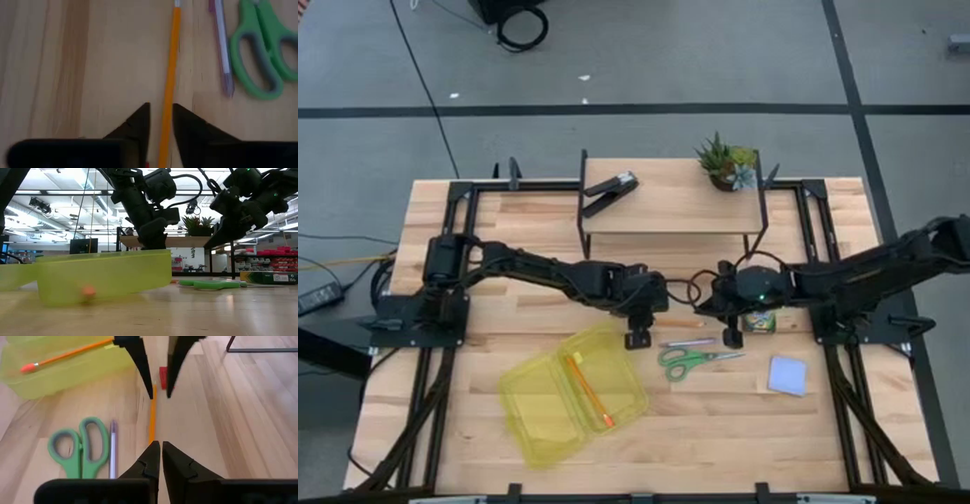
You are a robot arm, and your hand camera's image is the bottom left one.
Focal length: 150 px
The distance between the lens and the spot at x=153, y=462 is 7.2 centimeters.
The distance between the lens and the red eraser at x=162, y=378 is 26.0 centimeters.
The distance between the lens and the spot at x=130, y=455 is 18.8 centimeters.
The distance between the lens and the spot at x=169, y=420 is 21.6 centimeters.
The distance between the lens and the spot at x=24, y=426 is 21.1 centimeters.
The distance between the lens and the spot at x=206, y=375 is 26.9 centimeters.
